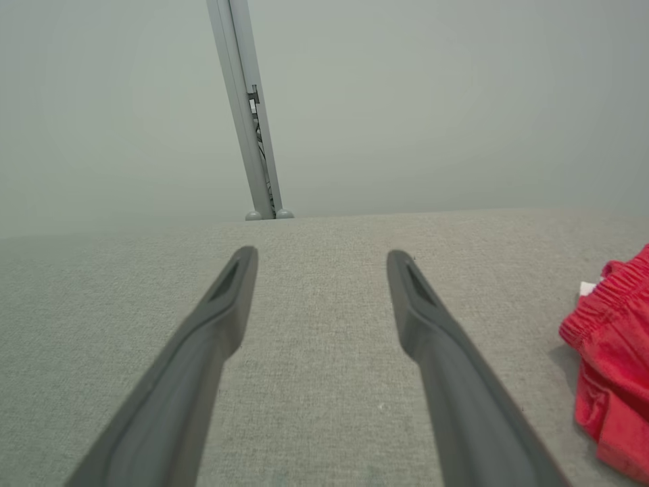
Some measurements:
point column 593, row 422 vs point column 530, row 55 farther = Point column 530, row 55.
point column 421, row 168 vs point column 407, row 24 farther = Point column 421, row 168.
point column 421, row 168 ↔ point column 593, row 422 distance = 21.2 in.
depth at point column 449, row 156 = 24.6 in.
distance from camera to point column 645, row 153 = 22.8 in.
